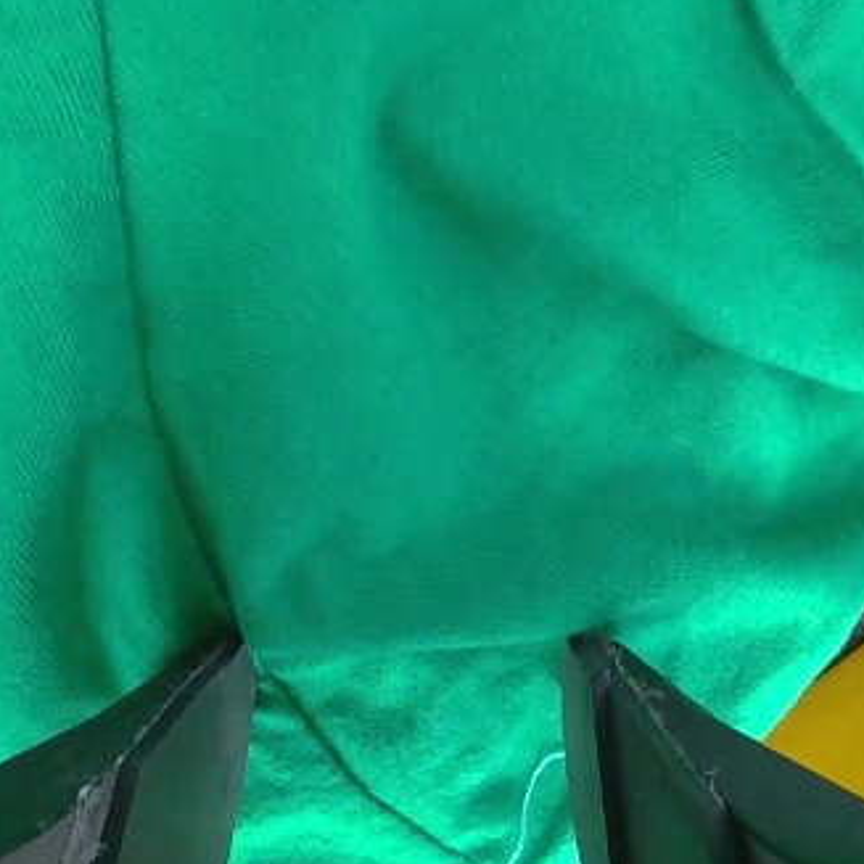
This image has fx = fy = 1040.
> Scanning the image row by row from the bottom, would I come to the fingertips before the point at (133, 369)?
yes
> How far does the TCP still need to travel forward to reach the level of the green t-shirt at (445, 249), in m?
0.023 meters
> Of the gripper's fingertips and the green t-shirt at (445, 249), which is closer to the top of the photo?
the green t-shirt at (445, 249)
